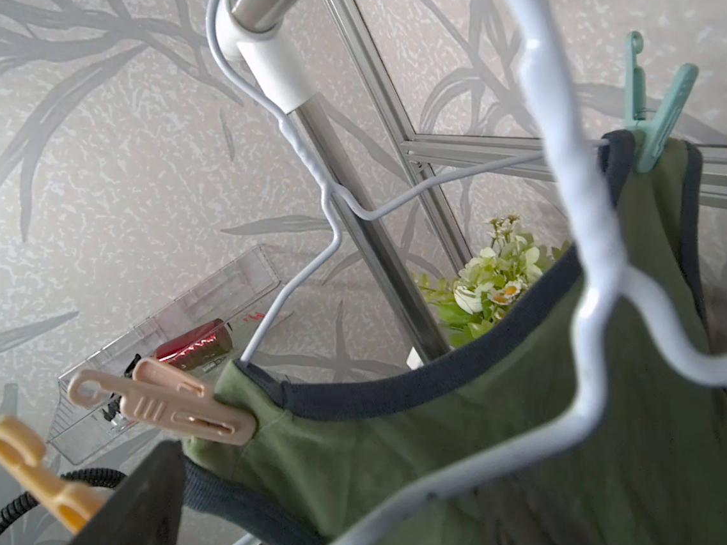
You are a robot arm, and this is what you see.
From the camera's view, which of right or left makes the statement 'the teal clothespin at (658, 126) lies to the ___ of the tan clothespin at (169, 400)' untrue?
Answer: Left.
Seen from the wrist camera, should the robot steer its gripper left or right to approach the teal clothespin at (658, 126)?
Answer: Right.
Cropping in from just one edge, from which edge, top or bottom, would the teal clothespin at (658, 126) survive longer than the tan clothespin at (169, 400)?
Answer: Bottom.
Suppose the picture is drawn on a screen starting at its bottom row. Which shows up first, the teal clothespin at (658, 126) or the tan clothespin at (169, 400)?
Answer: The tan clothespin.
